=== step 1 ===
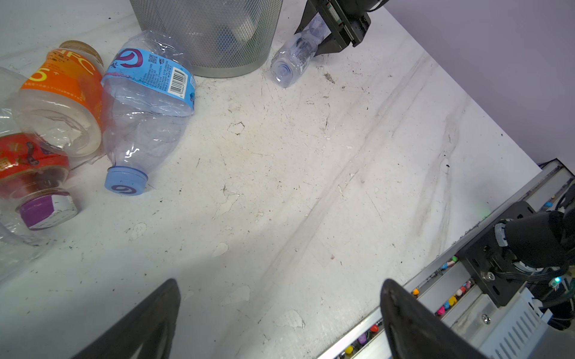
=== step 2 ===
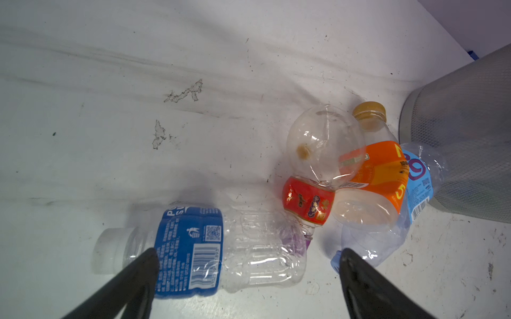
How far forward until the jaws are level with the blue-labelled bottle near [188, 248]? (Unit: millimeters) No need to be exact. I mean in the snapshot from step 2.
I'd say 26 millimeters.
